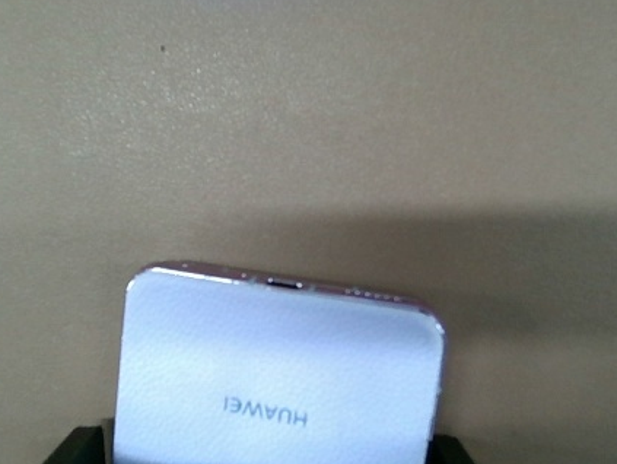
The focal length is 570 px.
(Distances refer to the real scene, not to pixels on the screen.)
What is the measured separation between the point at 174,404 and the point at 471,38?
0.364ft

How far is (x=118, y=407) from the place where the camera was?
13.2 cm

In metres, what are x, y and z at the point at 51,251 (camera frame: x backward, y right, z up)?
(-0.149, -0.068, -0.005)

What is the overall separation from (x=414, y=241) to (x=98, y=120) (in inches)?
3.40

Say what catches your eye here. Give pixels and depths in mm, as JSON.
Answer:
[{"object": "phone", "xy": [277, 429], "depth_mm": 128}]

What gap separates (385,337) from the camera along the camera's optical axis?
0.124m

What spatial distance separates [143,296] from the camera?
0.425 ft

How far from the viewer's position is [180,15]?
0.464 feet

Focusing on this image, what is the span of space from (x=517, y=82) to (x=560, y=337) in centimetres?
6.3

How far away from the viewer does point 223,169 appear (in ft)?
0.469

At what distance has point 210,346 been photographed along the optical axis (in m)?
0.128

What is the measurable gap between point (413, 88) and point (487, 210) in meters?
0.035

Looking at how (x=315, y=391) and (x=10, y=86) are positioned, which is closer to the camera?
(x=315, y=391)

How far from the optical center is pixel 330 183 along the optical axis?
0.140 meters

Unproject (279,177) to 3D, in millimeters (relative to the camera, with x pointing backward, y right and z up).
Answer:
(-142, -7, 14)

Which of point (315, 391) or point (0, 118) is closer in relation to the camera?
point (315, 391)

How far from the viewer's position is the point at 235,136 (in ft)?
0.466
